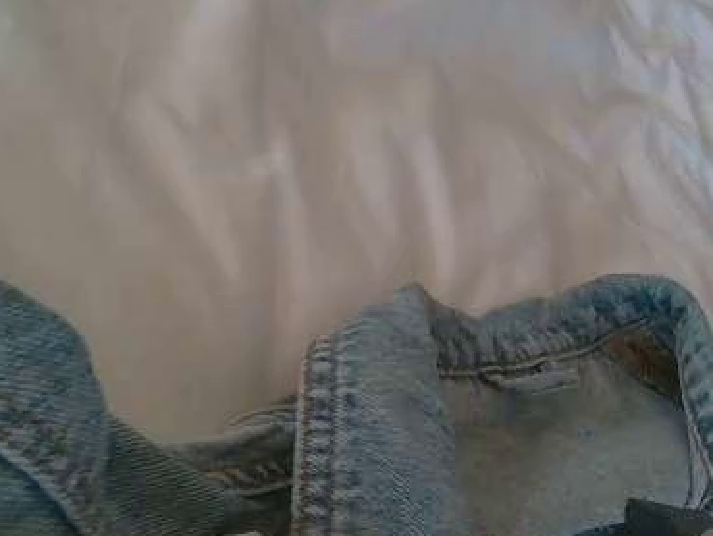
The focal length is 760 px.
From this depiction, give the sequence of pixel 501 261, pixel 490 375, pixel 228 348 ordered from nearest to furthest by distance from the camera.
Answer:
pixel 228 348 → pixel 490 375 → pixel 501 261

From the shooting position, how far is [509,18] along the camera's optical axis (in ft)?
1.563

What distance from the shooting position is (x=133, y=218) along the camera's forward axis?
237 millimetres

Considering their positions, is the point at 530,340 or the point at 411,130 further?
the point at 411,130

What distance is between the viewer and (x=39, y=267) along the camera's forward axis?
0.208 meters

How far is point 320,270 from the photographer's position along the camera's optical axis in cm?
27.6

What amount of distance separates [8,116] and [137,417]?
0.094 metres

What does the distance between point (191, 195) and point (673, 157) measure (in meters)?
0.422

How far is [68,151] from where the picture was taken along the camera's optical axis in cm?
23.5

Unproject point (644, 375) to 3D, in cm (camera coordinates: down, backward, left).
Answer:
(4.5, -31.0, -12.2)

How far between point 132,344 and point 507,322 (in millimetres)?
148

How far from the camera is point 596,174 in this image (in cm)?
48.2

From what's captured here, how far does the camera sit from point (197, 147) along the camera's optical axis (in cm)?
27.1

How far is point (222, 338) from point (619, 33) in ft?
1.662

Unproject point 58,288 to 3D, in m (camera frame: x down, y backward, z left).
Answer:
(0.006, -0.208, 0.078)

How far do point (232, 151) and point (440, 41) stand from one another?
18.2cm

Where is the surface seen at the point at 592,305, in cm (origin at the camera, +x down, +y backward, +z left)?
(1.5, -31.0, -9.9)

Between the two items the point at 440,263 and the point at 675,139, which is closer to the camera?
the point at 440,263

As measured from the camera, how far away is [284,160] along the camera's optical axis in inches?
11.67

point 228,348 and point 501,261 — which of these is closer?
point 228,348

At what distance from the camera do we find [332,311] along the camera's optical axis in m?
0.268

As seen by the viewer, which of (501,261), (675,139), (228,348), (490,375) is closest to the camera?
(228,348)

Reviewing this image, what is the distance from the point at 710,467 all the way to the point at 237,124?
219 millimetres
